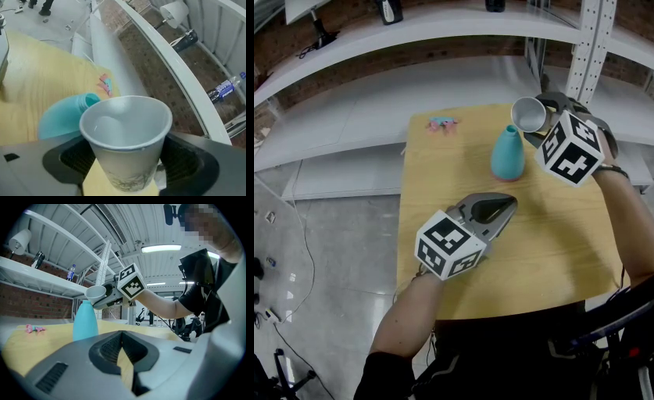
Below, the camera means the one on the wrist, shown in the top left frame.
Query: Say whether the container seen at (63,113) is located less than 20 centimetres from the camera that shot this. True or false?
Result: true
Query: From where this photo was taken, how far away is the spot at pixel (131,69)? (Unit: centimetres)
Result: Maybe 114.0 centimetres.
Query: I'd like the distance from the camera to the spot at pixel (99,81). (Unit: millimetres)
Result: The camera is 375 millimetres from the spot at pixel (99,81).
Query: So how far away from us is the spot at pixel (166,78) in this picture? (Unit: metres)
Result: Roughly 0.995 metres.
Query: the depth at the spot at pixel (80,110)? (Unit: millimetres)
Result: It's 106 millimetres away.
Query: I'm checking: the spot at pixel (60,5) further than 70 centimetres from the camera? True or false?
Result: true
